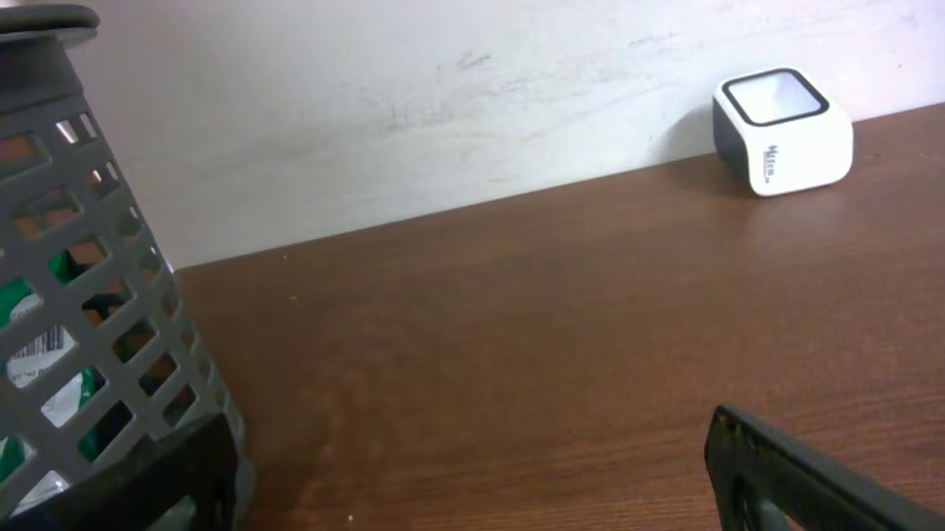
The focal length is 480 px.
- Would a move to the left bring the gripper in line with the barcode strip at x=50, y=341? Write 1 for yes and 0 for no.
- 1
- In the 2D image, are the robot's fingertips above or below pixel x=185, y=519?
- In the 2D image, the robot's fingertips are above pixel x=185, y=519.
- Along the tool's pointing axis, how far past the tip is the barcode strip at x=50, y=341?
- About 9.3 cm along the axis.
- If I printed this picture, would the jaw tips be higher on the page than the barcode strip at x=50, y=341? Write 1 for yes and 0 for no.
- 0.
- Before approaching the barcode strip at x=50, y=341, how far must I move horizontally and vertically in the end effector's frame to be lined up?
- It's 17.6 cm to the left and 4.4 cm down in the gripper's frame.
